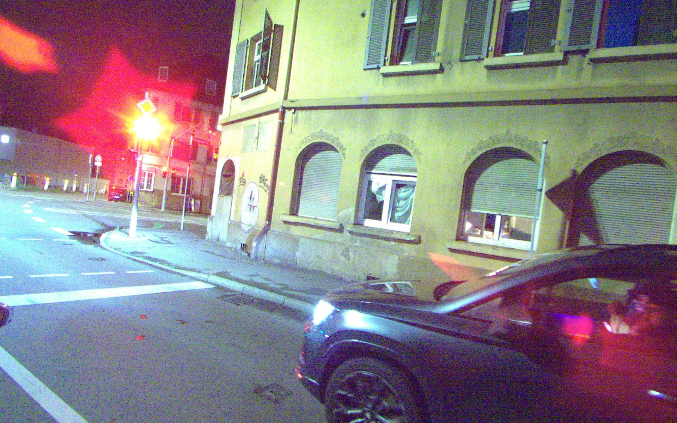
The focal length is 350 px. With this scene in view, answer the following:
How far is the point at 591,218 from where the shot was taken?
19.8 ft

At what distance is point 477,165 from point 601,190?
2.05m

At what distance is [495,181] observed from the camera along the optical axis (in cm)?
671

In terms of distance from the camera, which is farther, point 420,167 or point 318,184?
point 318,184

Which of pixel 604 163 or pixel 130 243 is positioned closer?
pixel 604 163

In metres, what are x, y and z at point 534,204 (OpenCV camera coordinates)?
(3.59, -0.29, 6.43)

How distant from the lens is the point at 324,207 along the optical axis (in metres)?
8.47

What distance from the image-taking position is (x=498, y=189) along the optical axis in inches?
264

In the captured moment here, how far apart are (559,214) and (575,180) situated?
0.61 metres

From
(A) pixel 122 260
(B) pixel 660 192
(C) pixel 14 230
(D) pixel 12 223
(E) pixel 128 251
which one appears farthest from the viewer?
(D) pixel 12 223

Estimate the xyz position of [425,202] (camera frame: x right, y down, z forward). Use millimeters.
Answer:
(1739, -372, 7103)

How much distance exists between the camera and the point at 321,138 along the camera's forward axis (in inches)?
327

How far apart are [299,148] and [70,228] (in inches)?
339

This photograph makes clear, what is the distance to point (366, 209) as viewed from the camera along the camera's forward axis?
8118 millimetres

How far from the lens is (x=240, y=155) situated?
35.0ft

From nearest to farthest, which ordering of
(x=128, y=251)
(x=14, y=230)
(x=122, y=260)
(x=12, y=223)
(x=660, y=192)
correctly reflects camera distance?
(x=660, y=192) < (x=122, y=260) < (x=128, y=251) < (x=14, y=230) < (x=12, y=223)

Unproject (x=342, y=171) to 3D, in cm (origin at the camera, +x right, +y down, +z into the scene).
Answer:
(6, -109, 800)

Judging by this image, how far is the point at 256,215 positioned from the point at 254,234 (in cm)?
50

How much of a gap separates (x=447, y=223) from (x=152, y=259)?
21.7 ft

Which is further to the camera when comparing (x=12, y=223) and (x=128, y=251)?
(x=12, y=223)

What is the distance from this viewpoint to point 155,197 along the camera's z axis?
29.9 m

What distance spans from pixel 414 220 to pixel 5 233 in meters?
10.4

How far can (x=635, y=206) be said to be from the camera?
5.74 metres
